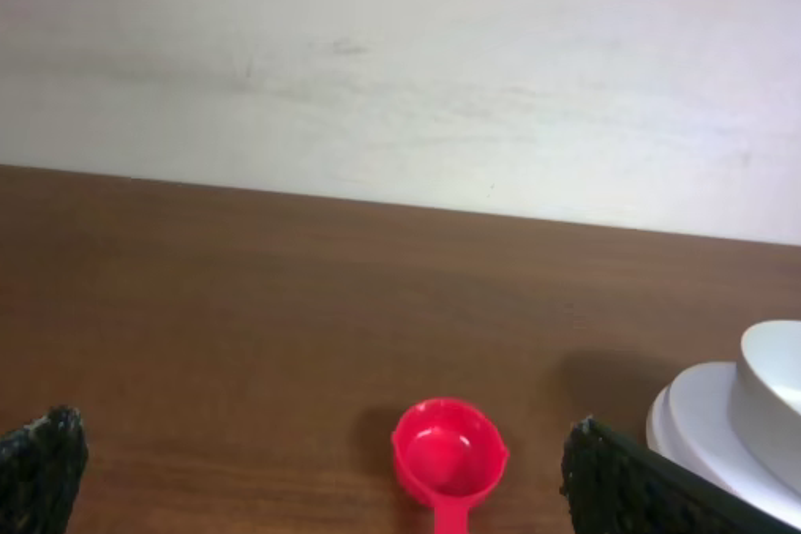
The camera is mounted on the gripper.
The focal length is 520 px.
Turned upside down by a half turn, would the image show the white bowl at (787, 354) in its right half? no
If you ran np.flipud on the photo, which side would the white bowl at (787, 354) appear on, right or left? right
